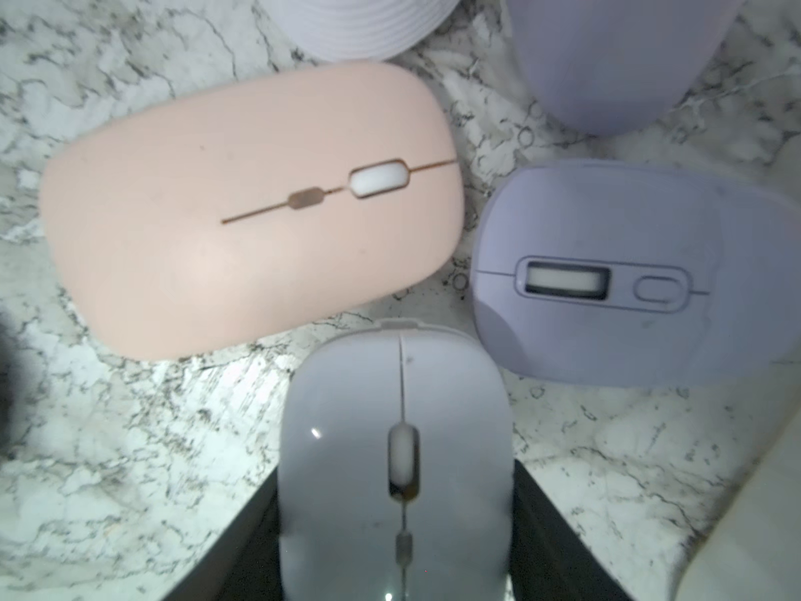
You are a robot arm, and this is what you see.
Please report the left/right offset of the lilac mouse at (647,276) from the gripper.
A) 6.0 cm left
B) 6.0 cm right
=> B
By how much, and which way, is the pink mouse at (247,209) off to the side of the gripper?
A) 3.8 cm left
B) 3.8 cm right
=> A
What is the projected distance from the fingertips to the pink mouse at (247,209) along the approach direction?
A) 1.7 cm
B) 3.0 cm
=> A
